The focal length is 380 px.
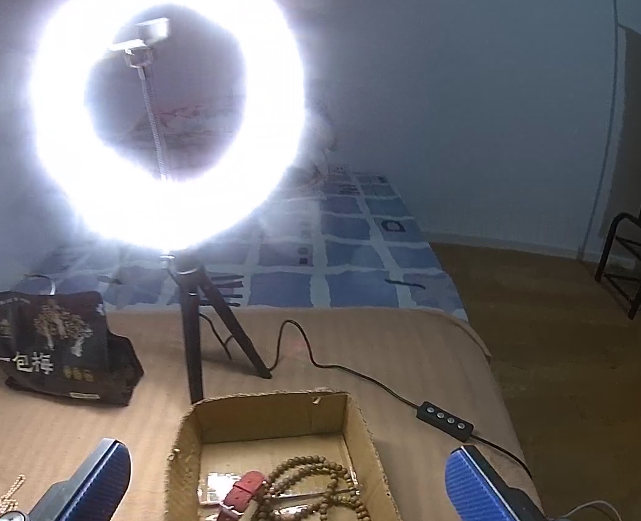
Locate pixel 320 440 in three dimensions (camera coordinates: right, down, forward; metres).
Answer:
(0.002, 0.189, 0.372)

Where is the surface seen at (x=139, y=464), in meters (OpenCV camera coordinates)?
(-0.192, 0.211, 0.328)

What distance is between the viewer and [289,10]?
1.288m

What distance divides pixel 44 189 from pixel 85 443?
0.818 metres

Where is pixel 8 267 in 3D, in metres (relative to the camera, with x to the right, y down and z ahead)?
(-0.753, -0.023, 0.705)

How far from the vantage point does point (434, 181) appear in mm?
1636

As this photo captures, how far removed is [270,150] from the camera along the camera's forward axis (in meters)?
0.288

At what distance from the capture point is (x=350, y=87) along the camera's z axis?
145.3 centimetres

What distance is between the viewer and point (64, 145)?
0.308 m

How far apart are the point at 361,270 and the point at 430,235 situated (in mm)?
1084

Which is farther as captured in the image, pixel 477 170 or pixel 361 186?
pixel 477 170

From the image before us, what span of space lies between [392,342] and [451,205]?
130.8cm

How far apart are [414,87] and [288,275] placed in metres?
1.136

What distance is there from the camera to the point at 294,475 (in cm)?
32.1

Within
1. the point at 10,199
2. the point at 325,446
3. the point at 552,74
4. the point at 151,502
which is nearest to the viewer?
the point at 151,502

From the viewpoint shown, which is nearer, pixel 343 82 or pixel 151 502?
pixel 151 502

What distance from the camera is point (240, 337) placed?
0.439 meters

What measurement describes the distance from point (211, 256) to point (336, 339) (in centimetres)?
40.4

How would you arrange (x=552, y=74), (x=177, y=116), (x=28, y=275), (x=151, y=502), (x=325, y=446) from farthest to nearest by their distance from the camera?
(x=552, y=74) → (x=177, y=116) → (x=28, y=275) → (x=325, y=446) → (x=151, y=502)

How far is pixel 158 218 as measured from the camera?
0.340 m

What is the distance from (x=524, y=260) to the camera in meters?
1.672

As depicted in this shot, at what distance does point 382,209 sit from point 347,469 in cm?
90.0

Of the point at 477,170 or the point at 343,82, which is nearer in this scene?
the point at 343,82
